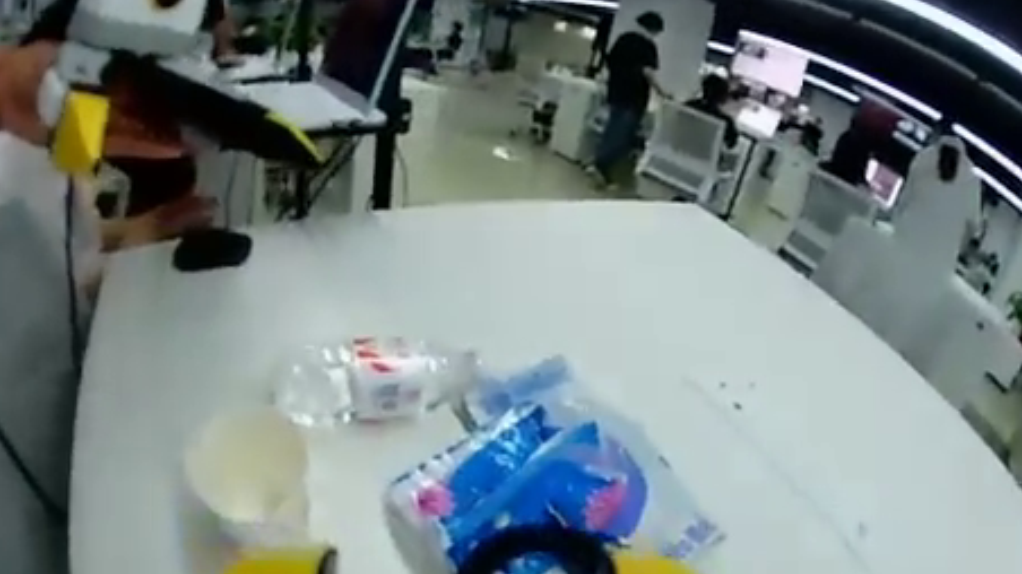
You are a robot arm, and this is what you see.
More than 100 millimeters wide: is that true of the bottle? Return a boolean. False
The length of the bottle is what? Report lengths in millimetres. Leave out the unit. 163
